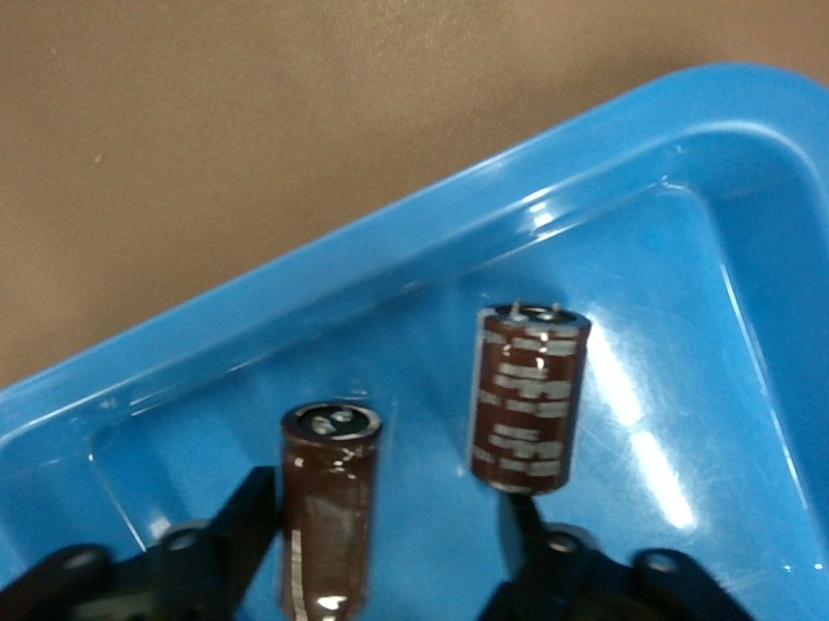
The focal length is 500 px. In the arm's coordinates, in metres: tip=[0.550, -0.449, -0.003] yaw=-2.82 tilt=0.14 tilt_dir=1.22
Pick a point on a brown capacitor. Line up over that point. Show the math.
Brown capacitor: pixel (329, 500)
Spot straight below the gripper: (387, 505)
Offset right in the image ≈ -0.010 m
Offset up in the image ≈ 0.020 m
Image right, in the arm's axes = (cos(yaw), sin(yaw)) = (cos(-2.82), sin(-2.82)) = (-0.949, -0.316)
Image up, in the arm's axes = (-sin(yaw), cos(yaw)) = (0.316, -0.949)
Move = offset right × image right + offset up × image up = -0.010 × (-0.949, -0.316) + 0.020 × (0.316, -0.949) = (0.016, -0.016) m
New position = tip + move = (0.550, -0.449) + (0.016, -0.016) = (0.566, -0.465) m
Length of the move = √(0.016² + (-0.016)²) = 0.023 m
Already lined up (within 0.02 m)? 0.023 ≥ 0.02, so no
